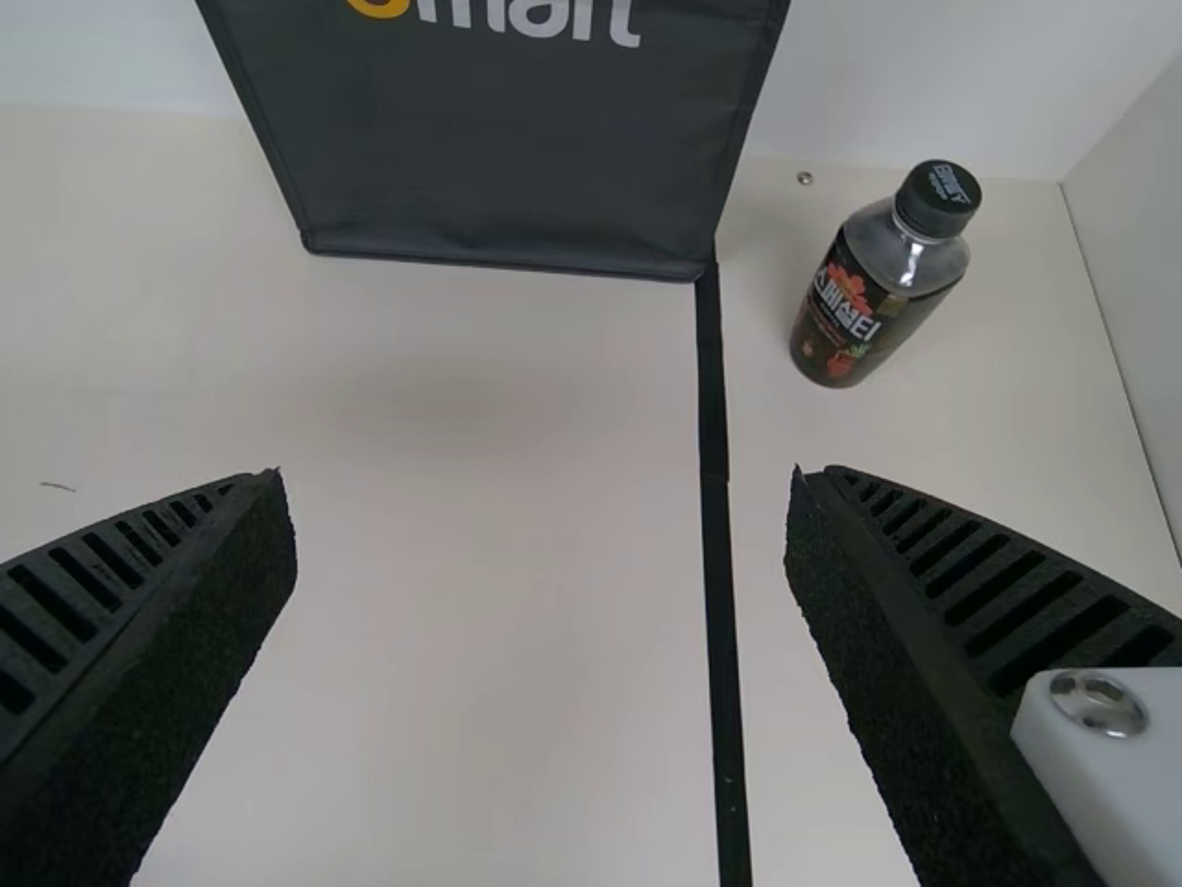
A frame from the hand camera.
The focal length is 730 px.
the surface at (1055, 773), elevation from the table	37 cm
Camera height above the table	43 cm
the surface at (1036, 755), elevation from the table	37 cm
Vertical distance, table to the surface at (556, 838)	0 cm
